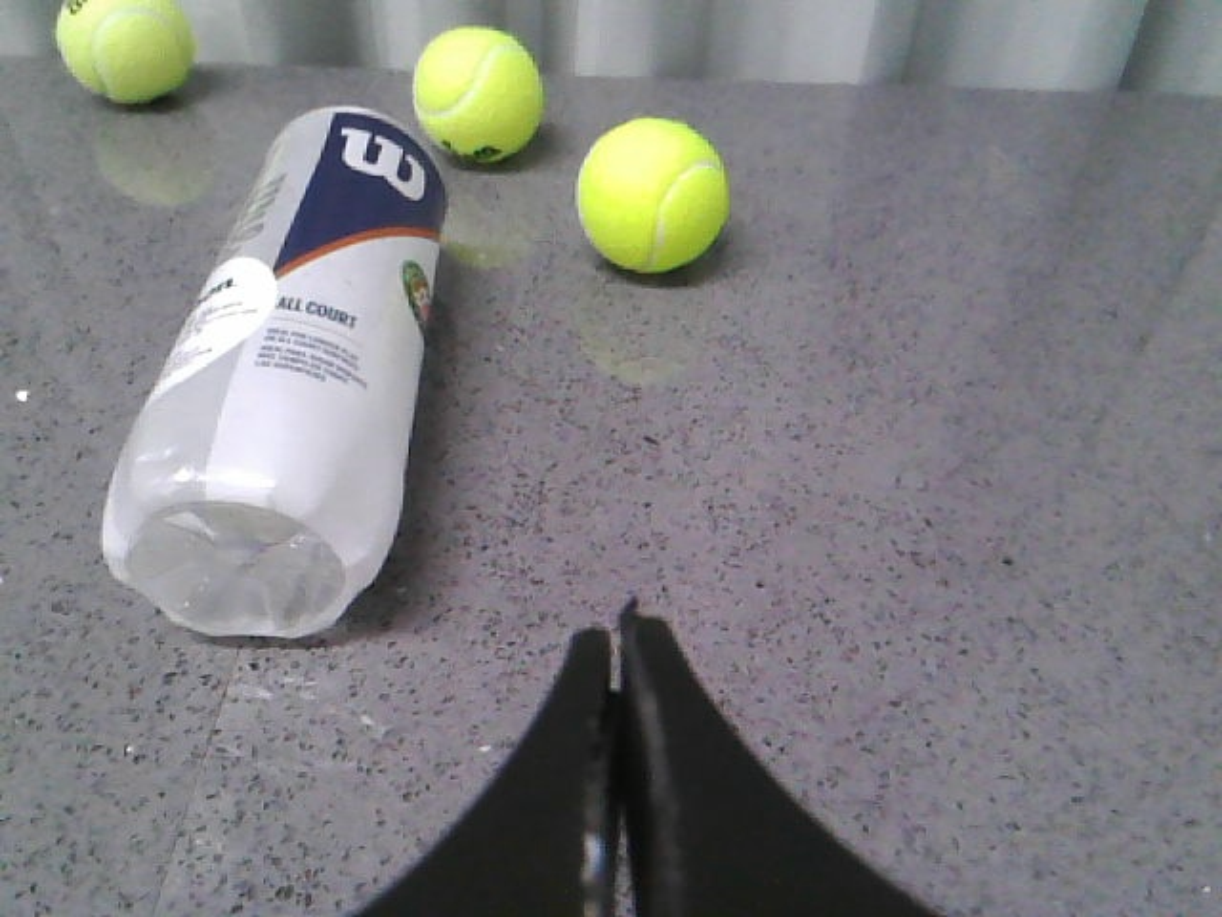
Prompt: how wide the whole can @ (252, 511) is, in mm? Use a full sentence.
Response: The true width of the whole can @ (252, 511) is 73 millimetres.

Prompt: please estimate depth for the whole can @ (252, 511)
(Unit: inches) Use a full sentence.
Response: The whole can @ (252, 511) appears at a camera distance of 9.4 inches.

